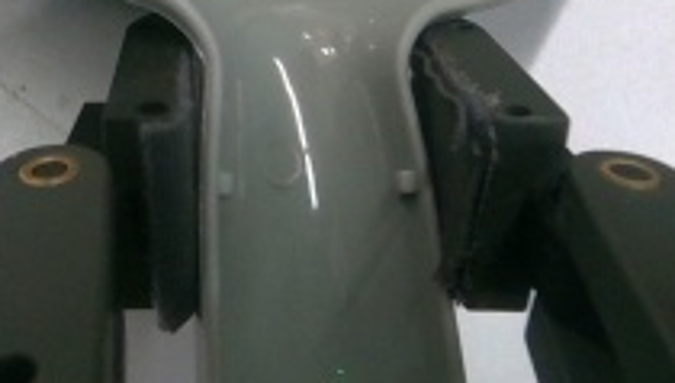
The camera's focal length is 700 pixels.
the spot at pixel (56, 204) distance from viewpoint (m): 0.069
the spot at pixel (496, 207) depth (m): 0.086
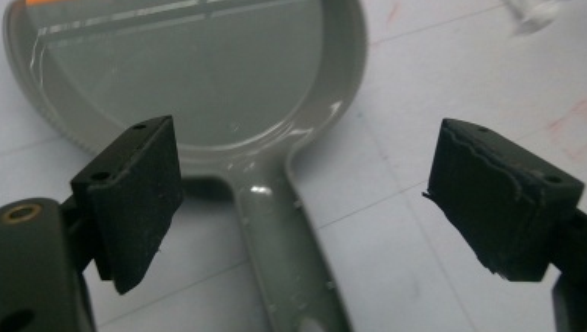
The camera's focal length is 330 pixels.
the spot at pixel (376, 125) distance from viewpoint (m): 0.195
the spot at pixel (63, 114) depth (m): 0.165
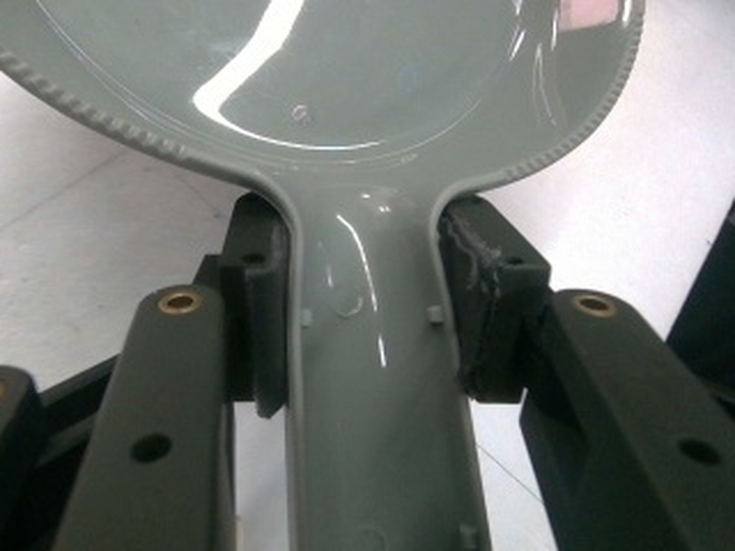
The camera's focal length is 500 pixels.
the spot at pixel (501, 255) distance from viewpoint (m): 0.085
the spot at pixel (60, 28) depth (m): 0.103
